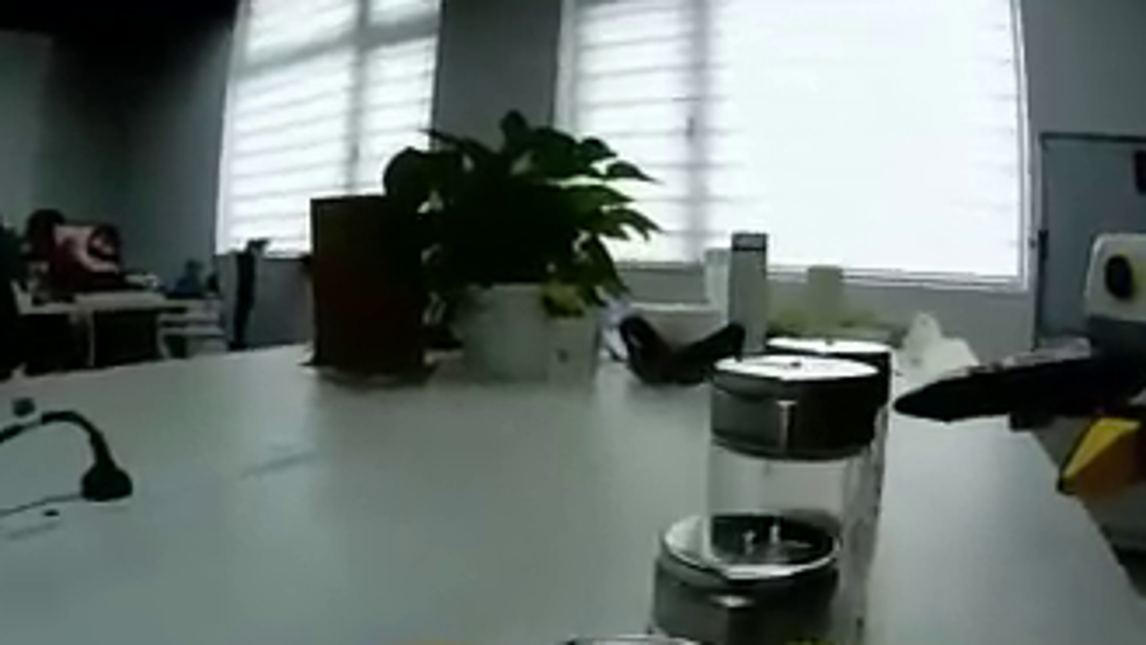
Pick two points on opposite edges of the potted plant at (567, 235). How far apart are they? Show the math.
True span ≈ 30.7 cm
Opposite edges: (428, 272), (643, 216)
Span in pixels = √((643 - 428)² + (272 - 216)²) = 222 px
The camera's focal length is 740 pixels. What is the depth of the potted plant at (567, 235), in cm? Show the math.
Depth = focal length · true span / span in pixels = 740 · 30.7 / 222 = 102.3 cm
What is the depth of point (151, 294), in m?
2.557
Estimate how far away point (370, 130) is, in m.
3.244
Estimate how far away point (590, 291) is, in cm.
107.8
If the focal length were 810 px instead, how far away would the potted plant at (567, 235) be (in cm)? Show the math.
Depth = focal length · true span / span in pixels = 810 · 30.7 / 222 = 112.0 cm
